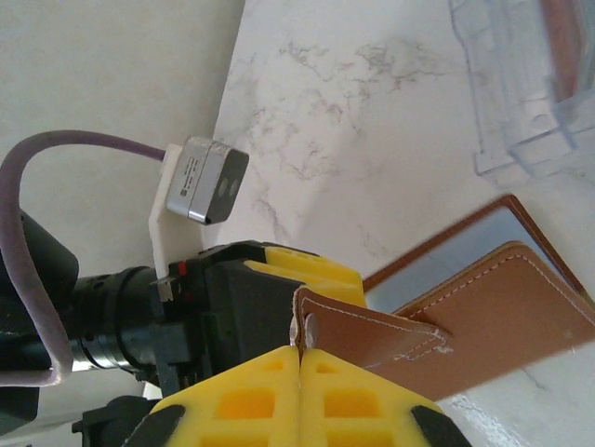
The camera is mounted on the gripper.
How far is the point at (368,249) from me, looking through this camera? (in millimetres) Roughly is fine. Just the number. 280
Distance from the point at (226,182) to the point at (150,110)? (in millimetres) Roughly is fine. Just the number. 433
Camera distance of the point at (150,110)? (in millimetres) Roughly is fine. Just the number. 558
What's nearer the camera in this picture, the point at (226,182) or the point at (308,36)? point at (226,182)
